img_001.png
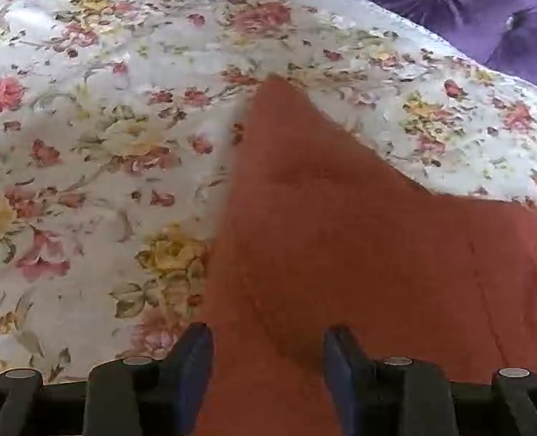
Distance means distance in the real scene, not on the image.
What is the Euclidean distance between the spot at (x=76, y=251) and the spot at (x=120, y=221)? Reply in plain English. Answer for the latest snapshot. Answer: The real-world distance between the spot at (x=76, y=251) and the spot at (x=120, y=221) is approximately 0.027 m.
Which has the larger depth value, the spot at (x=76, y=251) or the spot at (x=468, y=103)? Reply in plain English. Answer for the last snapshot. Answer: Checking the spot at (x=76, y=251) against the spot at (x=468, y=103), the farther from the camera turns out to be the spot at (x=468, y=103).
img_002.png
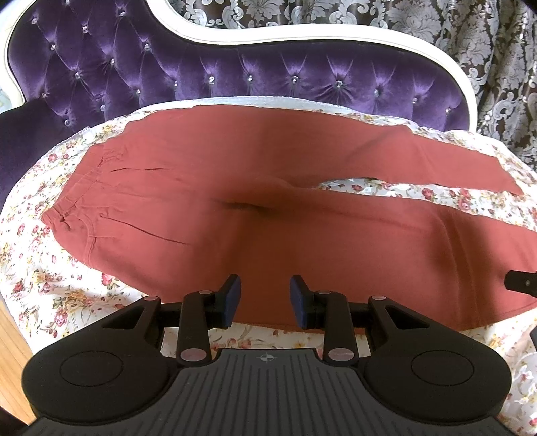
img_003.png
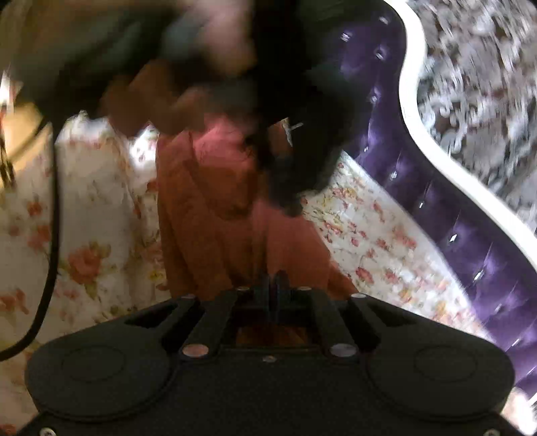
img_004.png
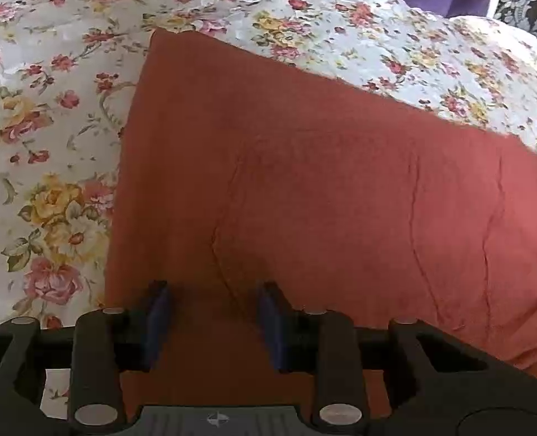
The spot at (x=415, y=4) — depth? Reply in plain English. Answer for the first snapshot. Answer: Relative to the camera, the spot at (x=415, y=4) sits at a depth of 0.485 m.
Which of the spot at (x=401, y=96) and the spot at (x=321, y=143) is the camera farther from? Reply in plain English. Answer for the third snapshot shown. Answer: Out of the spot at (x=401, y=96) and the spot at (x=321, y=143), the one further from the camera is the spot at (x=401, y=96).
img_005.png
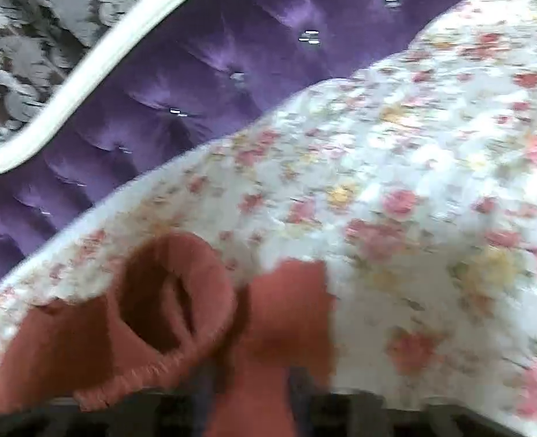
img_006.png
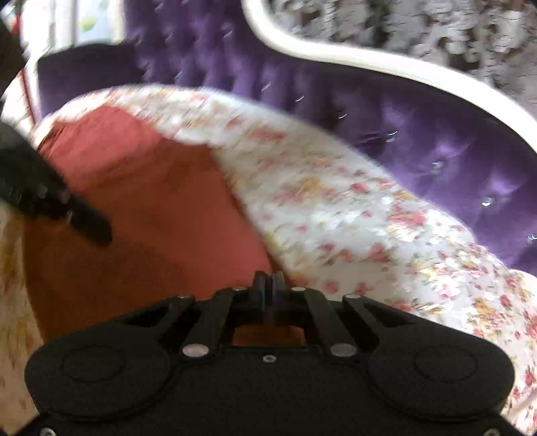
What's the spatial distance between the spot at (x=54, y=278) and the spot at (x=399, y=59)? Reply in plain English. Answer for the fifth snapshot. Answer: From the spot at (x=54, y=278) to the spot at (x=399, y=59) it is 0.515 m.
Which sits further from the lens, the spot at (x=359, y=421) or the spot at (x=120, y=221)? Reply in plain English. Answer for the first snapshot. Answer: Of the pair the spot at (x=120, y=221) and the spot at (x=359, y=421), the one farther out is the spot at (x=120, y=221).
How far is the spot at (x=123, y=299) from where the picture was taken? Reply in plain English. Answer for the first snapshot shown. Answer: The estimated depth of the spot at (x=123, y=299) from the camera is 0.220 m.
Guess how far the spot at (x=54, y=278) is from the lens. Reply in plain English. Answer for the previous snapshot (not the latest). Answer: In camera coordinates, the spot at (x=54, y=278) has a depth of 0.539 m.
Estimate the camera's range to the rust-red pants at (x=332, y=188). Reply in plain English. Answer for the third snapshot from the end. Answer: The z-distance from the camera to the rust-red pants at (x=332, y=188) is 0.186 m.
